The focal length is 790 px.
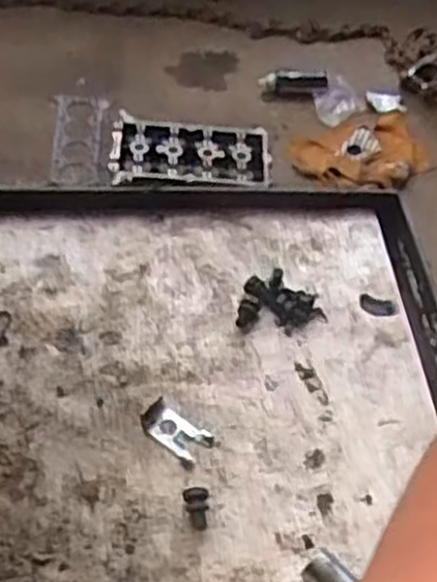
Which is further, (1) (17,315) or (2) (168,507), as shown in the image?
(1) (17,315)

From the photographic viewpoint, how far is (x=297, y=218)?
562mm

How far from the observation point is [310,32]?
215.1 centimetres

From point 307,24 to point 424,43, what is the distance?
31.5cm

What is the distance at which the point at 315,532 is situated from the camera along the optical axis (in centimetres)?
43.1

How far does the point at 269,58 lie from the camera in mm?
2033

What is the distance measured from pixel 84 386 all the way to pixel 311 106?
5.394 ft

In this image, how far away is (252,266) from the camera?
53.5 cm

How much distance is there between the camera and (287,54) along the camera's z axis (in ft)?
6.771

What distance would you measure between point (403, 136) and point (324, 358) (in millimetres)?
1563

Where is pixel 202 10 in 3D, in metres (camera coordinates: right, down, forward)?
(-0.045, -0.781, 2.170)

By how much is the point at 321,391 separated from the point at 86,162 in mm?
1469

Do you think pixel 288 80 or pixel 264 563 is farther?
pixel 288 80

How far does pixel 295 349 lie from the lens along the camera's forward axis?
49.7 centimetres

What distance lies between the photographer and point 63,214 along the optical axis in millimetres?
544

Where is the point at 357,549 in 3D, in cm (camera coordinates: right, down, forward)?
(7.4, 13.7, 42.7)

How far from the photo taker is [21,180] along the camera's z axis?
73.86 inches

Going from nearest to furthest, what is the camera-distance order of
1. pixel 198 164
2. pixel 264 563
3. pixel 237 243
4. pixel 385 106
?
pixel 264 563 → pixel 237 243 → pixel 198 164 → pixel 385 106

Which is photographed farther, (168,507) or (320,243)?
(320,243)

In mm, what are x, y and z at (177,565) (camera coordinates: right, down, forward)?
(-21, 143, 411)

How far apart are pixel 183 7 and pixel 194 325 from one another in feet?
6.052

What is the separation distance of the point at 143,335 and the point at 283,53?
5.626 feet

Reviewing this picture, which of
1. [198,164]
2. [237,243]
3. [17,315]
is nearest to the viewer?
[17,315]
